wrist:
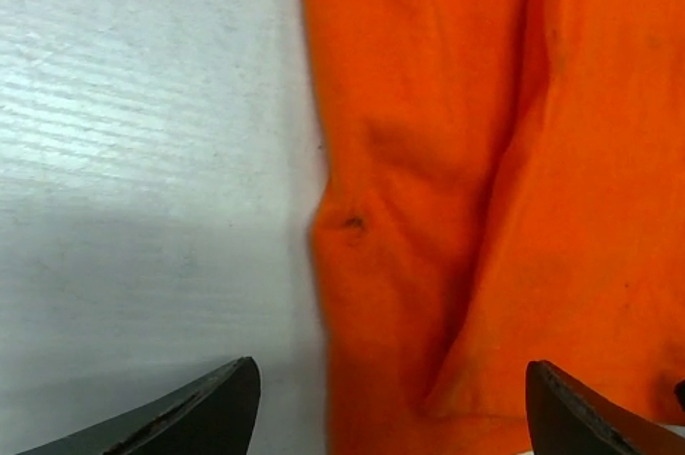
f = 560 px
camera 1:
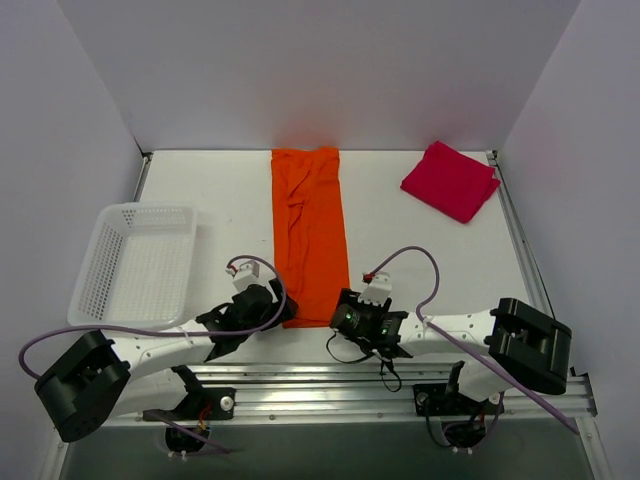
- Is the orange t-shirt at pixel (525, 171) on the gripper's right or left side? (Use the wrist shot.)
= right
